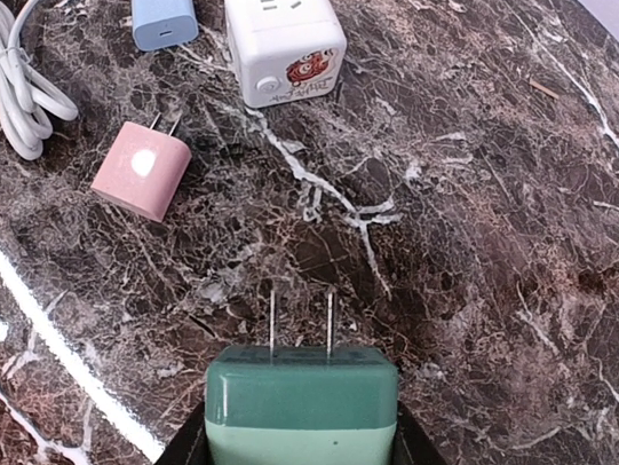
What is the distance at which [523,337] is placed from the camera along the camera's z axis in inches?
8.75

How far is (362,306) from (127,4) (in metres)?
0.271

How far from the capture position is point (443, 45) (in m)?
0.262

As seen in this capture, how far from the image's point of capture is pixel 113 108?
0.221m

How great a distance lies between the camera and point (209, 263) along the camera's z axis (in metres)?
0.209

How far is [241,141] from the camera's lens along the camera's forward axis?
226mm

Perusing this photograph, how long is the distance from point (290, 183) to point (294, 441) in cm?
16.7

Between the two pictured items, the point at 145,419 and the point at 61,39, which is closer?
the point at 145,419

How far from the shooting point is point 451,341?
216 millimetres

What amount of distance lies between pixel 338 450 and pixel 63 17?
0.329 metres

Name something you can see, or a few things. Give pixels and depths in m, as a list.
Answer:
- dark marble tabletop (494,231): 0.234 m

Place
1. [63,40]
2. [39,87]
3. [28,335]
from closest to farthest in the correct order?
1. [28,335]
2. [39,87]
3. [63,40]

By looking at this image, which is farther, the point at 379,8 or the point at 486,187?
the point at 379,8

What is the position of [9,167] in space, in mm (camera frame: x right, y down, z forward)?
(-198, -41, 204)

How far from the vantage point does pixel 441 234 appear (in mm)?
229

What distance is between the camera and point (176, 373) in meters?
0.195

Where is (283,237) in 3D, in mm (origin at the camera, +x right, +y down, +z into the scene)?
(-15, 3, 217)

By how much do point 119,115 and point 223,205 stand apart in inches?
3.64
